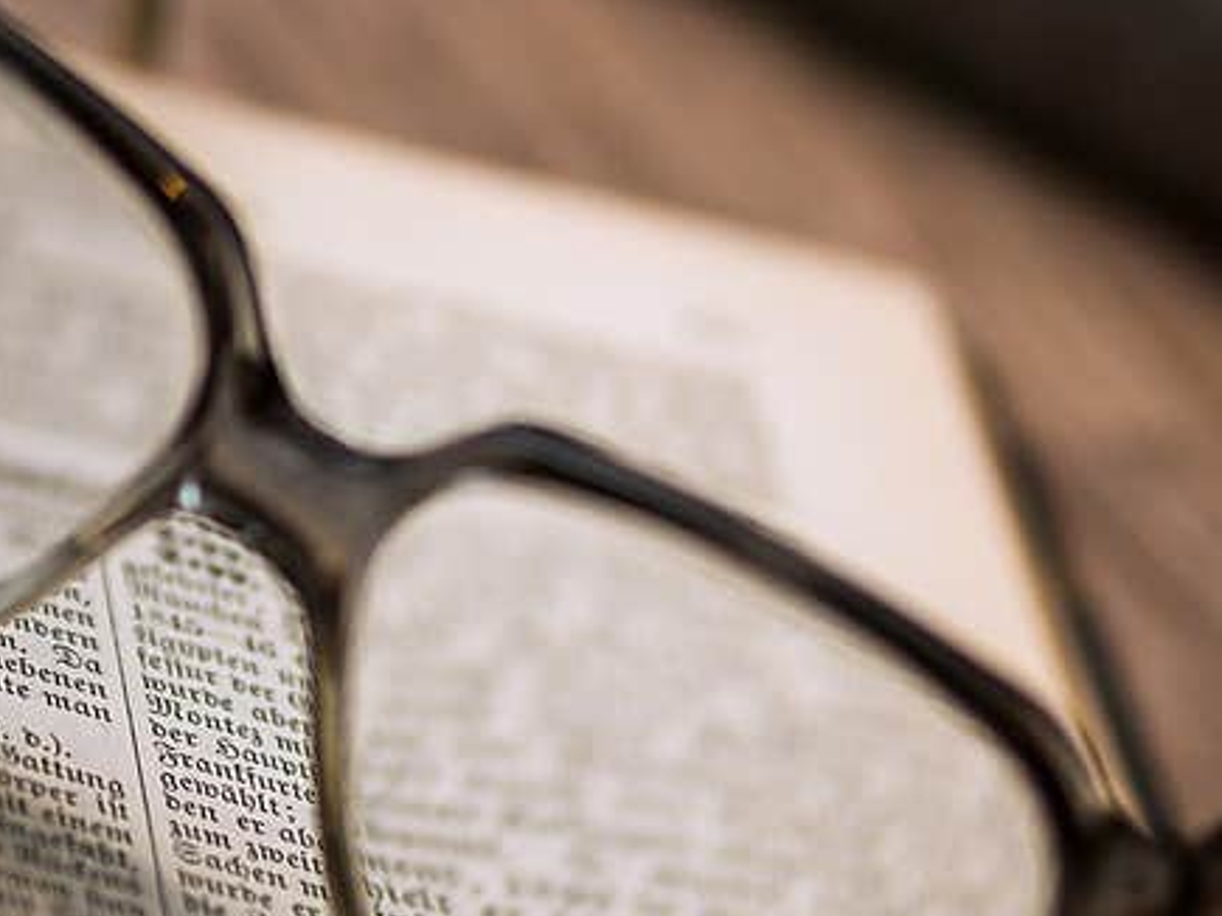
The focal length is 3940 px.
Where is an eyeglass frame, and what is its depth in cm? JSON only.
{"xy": [344, 481], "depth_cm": 28.9}
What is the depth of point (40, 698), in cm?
29.9
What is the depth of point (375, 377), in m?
0.352
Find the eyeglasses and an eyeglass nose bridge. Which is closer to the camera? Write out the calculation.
Eyeglasses: at (481, 605), depth ≈ 33.5 cm
Eyeglass nose bridge: at (290, 484), depth ≈ 29.1 cm
Comparison: 29.1 < 33.5
Answer: eyeglass nose bridge
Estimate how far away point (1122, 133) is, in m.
0.421
